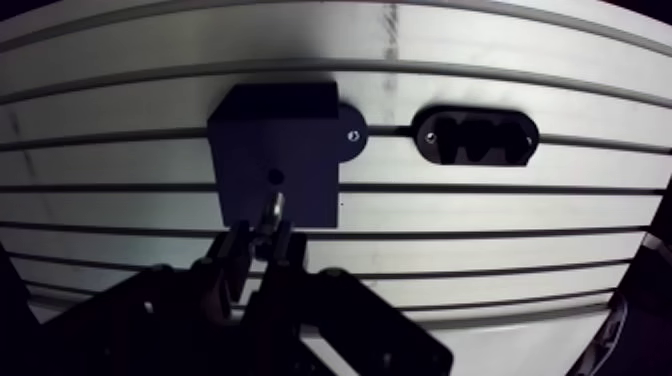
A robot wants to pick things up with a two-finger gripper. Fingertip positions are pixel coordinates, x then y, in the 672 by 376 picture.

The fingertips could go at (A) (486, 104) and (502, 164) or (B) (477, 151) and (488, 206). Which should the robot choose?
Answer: A

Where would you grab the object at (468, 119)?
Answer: [[473, 172], [480, 99]]

